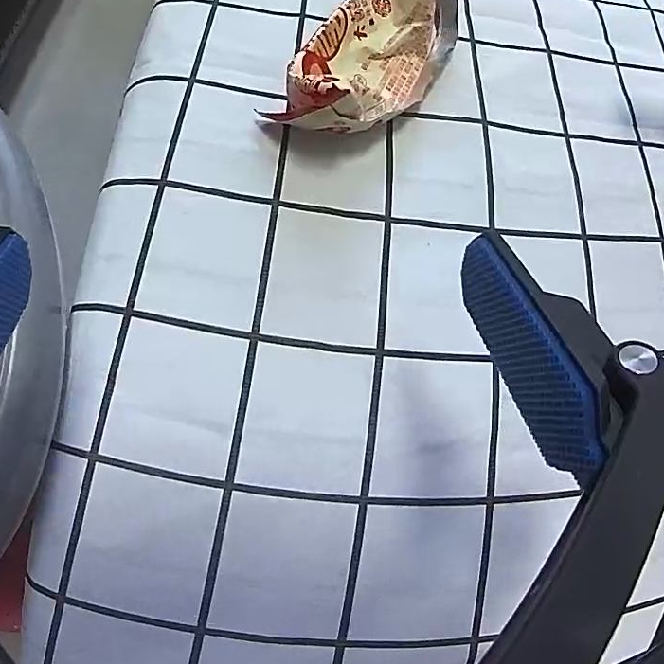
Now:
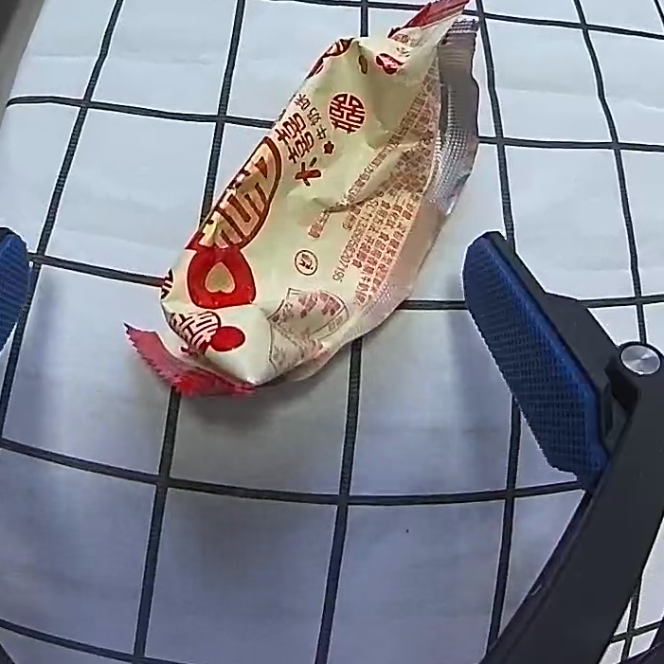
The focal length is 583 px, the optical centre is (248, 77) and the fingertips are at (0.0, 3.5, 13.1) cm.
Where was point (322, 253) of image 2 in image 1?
[369, 78]
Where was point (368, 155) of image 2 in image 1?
[394, 30]
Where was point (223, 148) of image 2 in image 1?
[305, 29]
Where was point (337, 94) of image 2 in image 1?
out of view
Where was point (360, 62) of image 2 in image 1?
out of view
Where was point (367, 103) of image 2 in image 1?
[393, 1]
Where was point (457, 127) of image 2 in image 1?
[445, 25]
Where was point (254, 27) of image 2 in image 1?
out of view
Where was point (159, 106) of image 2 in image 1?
[263, 7]
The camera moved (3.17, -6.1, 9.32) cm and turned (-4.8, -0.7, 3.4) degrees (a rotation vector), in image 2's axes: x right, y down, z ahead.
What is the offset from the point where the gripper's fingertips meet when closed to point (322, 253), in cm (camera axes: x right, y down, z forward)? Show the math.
In image 1: (369, 78)
Lens distortion: small
With the camera's turn undone = (369, 78) rotated by (4.8, 0.7, -3.4) degrees = (375, 22)
Shift in y = 22 - 253 = -231 px
Pixels from centre = 22 - 77 = -55 px
Depth = (focal length × move down - pixels from centre × move ahead) / shift = (583 × (-6.1) - (-55) × 9.32) / (-231) = (-3556.3 - (-512.6)) / (-231) = -3043.7 / (-231) = 13.2 cm
Right of the camera = (x - centre x) × depth / focal length = (322 - 248) × 13.2 / 583 = 1.7 cm
Down from the camera = (y - centre y) × depth / focal length = (253 - 77) × 13.2 / 583 = 4.0 cm
From the fingertips = (right, down, depth) - fingertips = (1.7, 4.0, 13.2) - (0.0, 3.5, 13.1) = (1.7, 0.5, 0.1) cm
Would closing now pinch that exact spot? yes
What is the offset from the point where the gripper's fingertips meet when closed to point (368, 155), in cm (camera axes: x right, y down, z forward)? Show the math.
In image 1: (394, 30)
Lens distortion: small
With the camera's turn undone = (394, 30) rotated by (4.8, 0.7, -3.4) degrees = (399, -29)
Shift in y = -29 - 155 = -184 px
Pixels from centre = -29 - 77 = -106 px
Depth = (focal length × move down - pixels from centre × move ahead) / shift = (583 × (-6.1) - (-106) × 9.32) / (-184) = (-3556.3 - (-987.92)) / (-184) = -2568.38 / (-184) = 14.0 cm
Right of the camera = (x - centre x) × depth / focal length = (368 - 248) × 14.0 / 583 = 2.9 cm
Down from the camera = (y - centre y) × depth / focal length = (155 - 77) × 14.0 / 583 = 1.9 cm
From the fingertips = (right, down, depth) - fingertips = (2.9, 1.9, 14.0) - (0.0, 3.5, 13.1) = (2.9, -1.6, 0.9) cm
Would closing now pinch that exact spot? maybe
